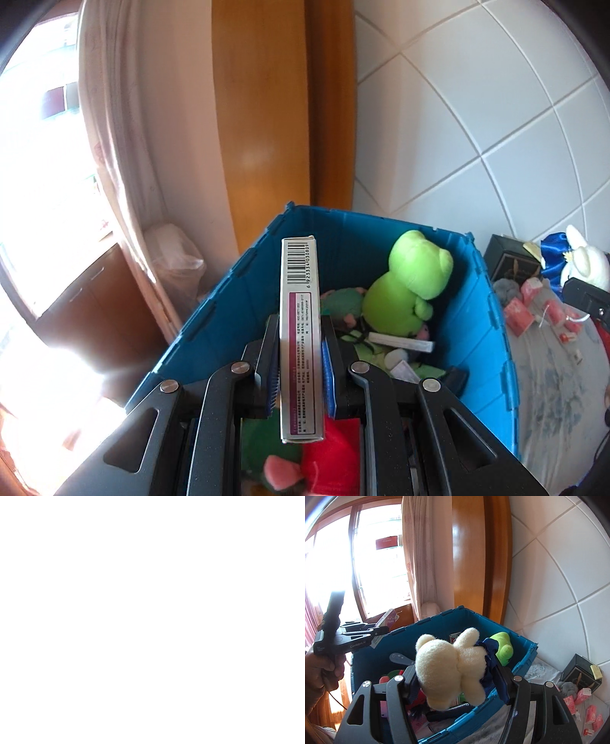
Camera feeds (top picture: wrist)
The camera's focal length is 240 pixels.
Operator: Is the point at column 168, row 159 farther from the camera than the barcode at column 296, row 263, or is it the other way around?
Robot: That would be the point at column 168, row 159.
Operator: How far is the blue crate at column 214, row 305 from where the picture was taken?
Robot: The blue crate at column 214, row 305 sits about 27.8 centimetres away.
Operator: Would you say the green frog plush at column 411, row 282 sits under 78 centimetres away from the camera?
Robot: yes
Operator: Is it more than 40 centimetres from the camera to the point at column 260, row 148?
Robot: yes
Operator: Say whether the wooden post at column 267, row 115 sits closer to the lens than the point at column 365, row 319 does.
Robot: no
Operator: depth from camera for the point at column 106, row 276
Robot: Depth: 90.9 centimetres.
